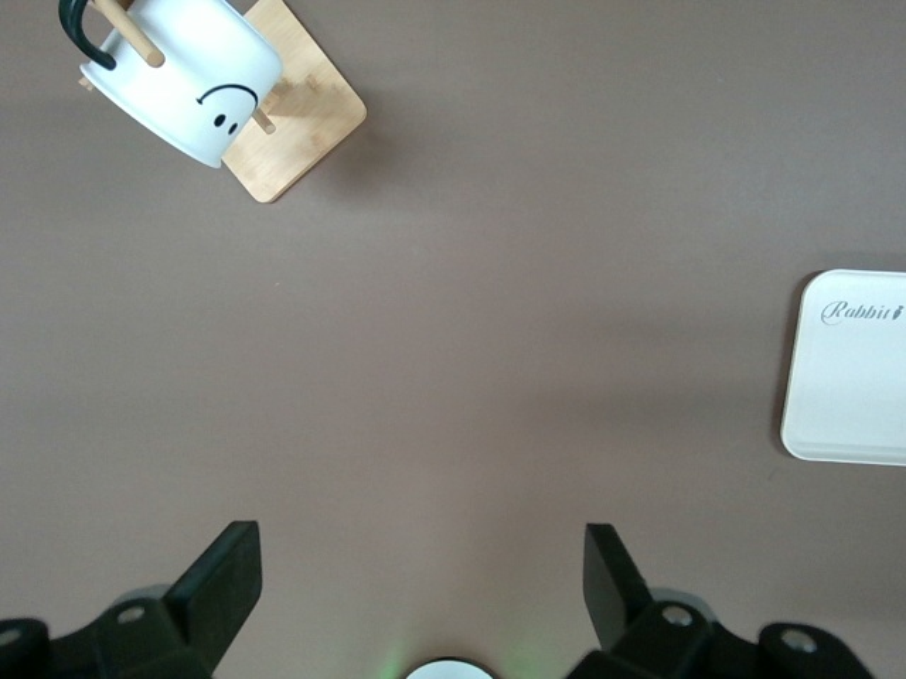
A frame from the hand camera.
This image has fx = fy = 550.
* **the black handle left/right of gripper:** Left.
* **the white cup from fingertips, gripper axes:** Left 0.14 m; up 0.19 m; forward 0.17 m.
* **fingertip approach distance the black handle:** 0.14 m.
